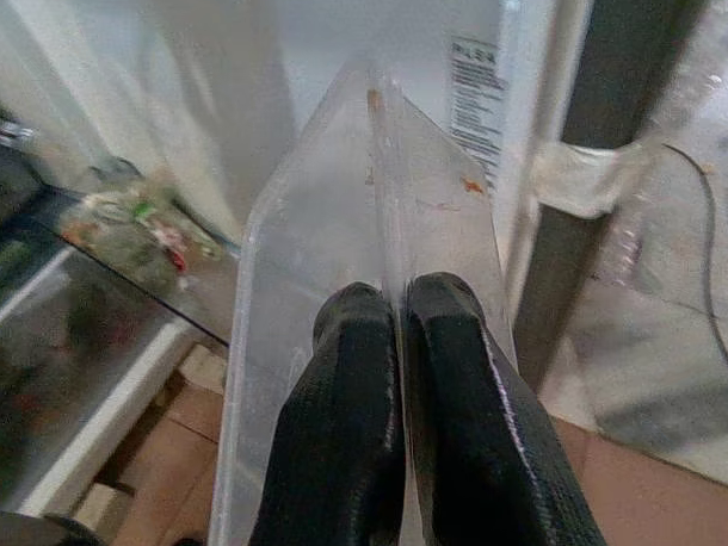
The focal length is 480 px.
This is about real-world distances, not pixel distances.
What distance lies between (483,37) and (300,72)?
0.13 metres

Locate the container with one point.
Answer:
(307, 248)

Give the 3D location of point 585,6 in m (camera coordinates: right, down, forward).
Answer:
(0.080, -0.097, 0.172)

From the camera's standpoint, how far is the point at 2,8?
1.431 ft

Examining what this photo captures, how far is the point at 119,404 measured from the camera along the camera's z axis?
81.5cm

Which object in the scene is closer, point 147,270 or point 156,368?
point 147,270

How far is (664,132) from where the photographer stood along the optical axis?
0.23 meters

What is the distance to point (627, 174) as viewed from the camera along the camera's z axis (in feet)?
0.78

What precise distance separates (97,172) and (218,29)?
0.35 metres

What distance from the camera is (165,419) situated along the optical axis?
86.0 centimetres

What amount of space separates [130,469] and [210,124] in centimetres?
67.8

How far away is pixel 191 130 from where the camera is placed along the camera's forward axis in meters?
0.42

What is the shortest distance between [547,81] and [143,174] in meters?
0.46

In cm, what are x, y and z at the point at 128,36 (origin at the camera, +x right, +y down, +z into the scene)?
(-18.1, -18.2, 36.6)

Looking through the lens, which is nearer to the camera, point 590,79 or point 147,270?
point 590,79

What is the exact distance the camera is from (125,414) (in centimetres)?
82.7

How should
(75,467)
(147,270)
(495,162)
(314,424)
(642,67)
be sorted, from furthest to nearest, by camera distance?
(75,467), (147,270), (495,162), (642,67), (314,424)

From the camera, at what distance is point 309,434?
6.0 cm
